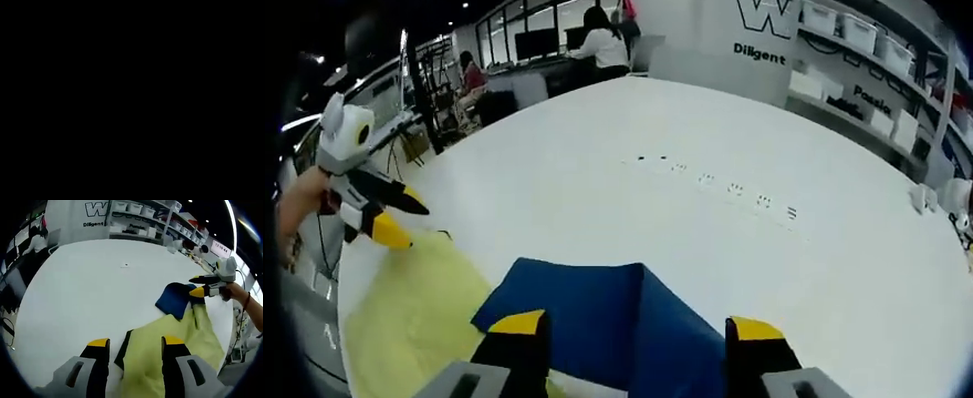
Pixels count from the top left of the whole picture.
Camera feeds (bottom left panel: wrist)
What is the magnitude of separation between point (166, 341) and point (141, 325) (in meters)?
0.100

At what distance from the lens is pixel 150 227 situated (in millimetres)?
1683

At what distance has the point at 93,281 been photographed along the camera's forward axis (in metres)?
0.248

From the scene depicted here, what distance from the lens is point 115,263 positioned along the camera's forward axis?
0.345m

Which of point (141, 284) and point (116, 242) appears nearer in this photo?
point (141, 284)

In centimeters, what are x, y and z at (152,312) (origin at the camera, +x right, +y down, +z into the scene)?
(4.9, 3.3, 21.5)

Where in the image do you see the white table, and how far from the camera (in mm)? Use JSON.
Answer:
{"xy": [82, 290], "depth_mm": 212}

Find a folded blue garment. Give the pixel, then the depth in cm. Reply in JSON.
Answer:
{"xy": [174, 299], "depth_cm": 25.7}

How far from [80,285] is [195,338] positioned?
353 millimetres

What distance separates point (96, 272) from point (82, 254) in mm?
241

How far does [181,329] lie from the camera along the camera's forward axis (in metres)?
0.183

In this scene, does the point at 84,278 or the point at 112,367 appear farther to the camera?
the point at 84,278

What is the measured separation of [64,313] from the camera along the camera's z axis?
15.7 centimetres

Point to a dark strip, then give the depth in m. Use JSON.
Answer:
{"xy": [122, 345], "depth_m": 0.141}

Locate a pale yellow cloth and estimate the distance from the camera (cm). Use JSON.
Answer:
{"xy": [197, 345], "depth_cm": 15.6}

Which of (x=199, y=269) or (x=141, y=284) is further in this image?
(x=199, y=269)

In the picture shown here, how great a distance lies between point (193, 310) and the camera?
0.783 feet

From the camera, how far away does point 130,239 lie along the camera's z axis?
6.954 ft

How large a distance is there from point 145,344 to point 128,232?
217.8 centimetres

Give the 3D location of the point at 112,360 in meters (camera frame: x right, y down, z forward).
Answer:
(-0.038, 0.109, 0.123)

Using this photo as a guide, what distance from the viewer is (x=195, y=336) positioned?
0.566ft
